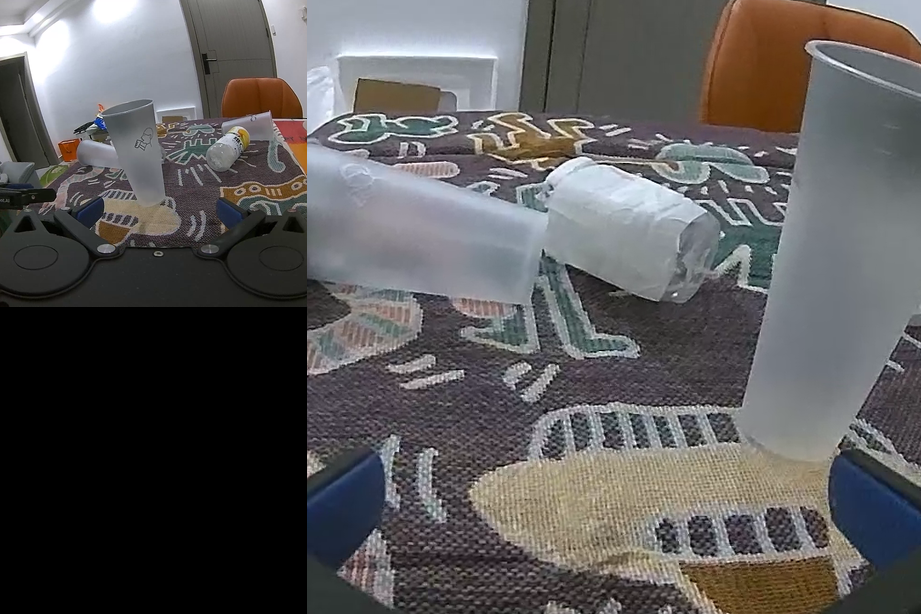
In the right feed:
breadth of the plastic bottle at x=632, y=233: 7 cm
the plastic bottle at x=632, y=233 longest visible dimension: 11 cm
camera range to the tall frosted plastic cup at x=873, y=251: 25 cm
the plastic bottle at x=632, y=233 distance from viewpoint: 40 cm
